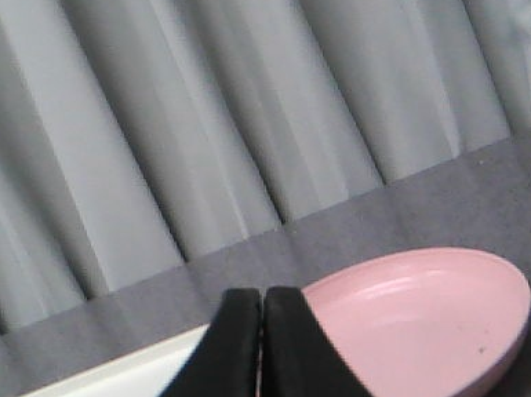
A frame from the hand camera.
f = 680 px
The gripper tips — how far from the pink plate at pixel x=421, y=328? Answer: 13.6 in
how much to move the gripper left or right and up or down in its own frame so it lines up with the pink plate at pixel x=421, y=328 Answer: right: 4.1 in and down: 7.3 in
